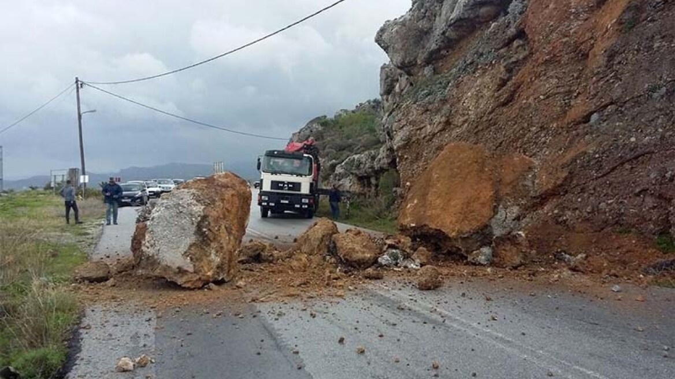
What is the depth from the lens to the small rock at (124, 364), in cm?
579.3
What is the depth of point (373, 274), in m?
10.33
